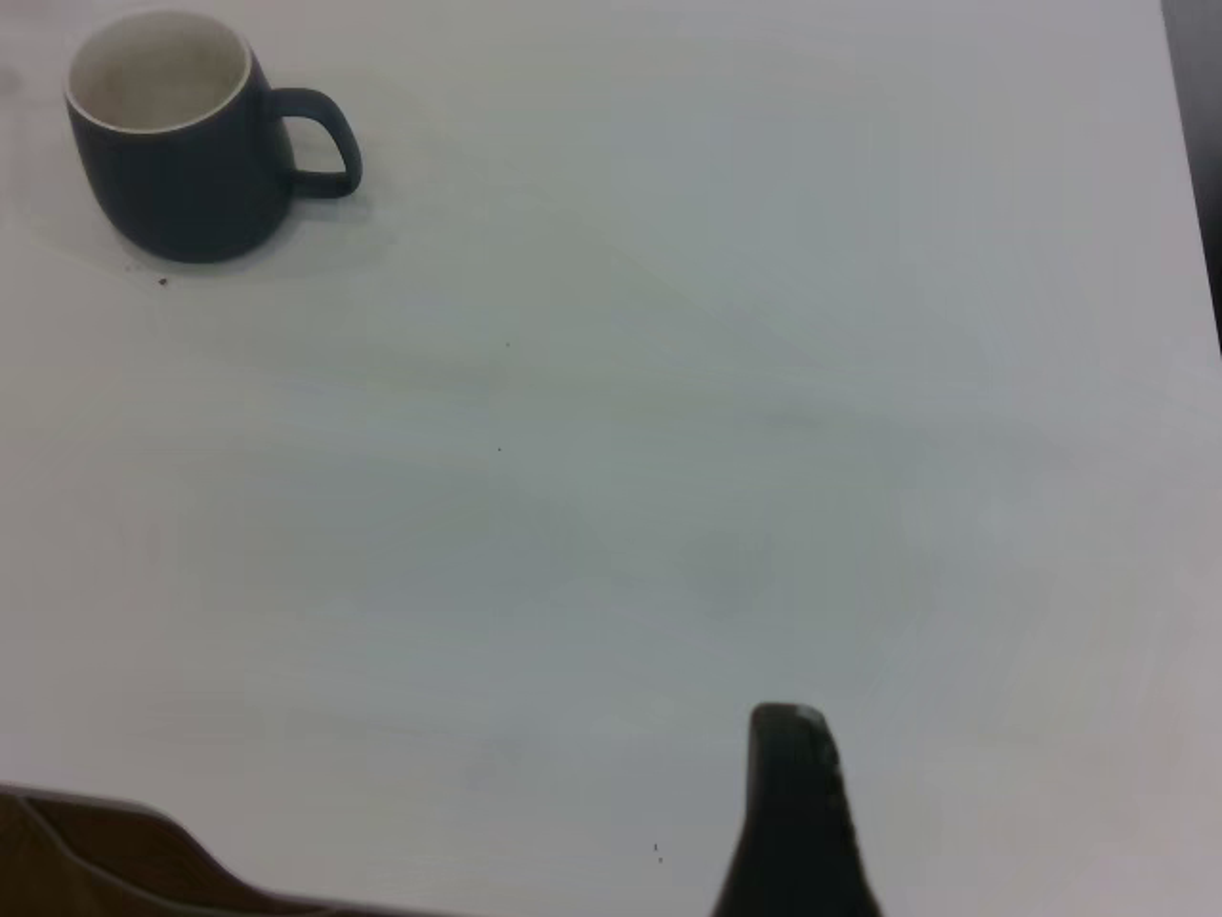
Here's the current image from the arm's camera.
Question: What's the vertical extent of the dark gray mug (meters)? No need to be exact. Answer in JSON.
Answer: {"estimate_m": 0.10}

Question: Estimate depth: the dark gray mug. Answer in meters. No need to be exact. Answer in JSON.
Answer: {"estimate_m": 0.50}

